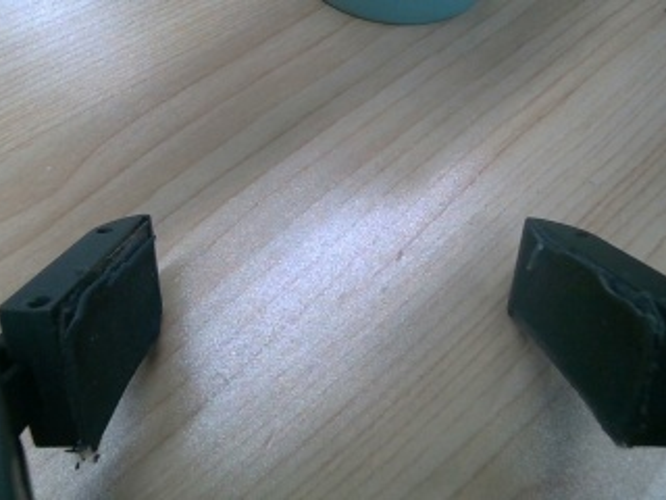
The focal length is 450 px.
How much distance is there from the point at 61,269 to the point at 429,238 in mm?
80

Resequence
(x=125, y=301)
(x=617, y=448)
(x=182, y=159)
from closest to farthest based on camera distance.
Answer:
1. (x=125, y=301)
2. (x=617, y=448)
3. (x=182, y=159)

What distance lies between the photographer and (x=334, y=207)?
114mm

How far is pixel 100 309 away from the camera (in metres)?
0.060

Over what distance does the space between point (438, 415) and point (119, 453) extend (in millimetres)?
65

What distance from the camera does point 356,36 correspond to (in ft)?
0.459

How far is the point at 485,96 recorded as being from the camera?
0.133 metres

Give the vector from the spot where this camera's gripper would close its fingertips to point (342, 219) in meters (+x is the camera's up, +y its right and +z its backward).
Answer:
(0.003, 0.003, -0.005)

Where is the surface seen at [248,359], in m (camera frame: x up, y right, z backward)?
(-0.024, -0.018, -0.097)

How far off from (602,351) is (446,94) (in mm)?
95

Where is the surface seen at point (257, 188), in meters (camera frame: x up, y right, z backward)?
(0.016, -0.020, -0.115)

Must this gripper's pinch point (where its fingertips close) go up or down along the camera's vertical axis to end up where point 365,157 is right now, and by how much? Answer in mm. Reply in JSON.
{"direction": "up", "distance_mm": 20}

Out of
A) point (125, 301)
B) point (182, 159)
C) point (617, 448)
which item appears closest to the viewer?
point (125, 301)

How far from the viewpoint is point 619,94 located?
0.136m

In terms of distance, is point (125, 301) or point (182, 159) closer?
point (125, 301)

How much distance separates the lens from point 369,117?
0.127m

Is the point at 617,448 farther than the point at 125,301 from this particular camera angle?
Yes

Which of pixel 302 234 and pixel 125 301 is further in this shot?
pixel 302 234

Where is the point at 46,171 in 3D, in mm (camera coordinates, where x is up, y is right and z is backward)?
(20, -74, -112)

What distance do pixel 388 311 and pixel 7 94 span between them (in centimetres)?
12.1

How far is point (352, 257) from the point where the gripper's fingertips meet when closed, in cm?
0.9

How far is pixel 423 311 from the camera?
0.104 meters

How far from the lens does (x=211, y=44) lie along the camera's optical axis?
5.31 inches

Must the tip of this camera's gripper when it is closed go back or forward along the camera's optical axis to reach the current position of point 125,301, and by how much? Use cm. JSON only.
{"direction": "back", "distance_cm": 4.1}

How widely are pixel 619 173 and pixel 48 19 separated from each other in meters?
0.173

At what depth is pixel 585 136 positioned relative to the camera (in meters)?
0.129

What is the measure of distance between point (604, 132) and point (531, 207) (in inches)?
1.40
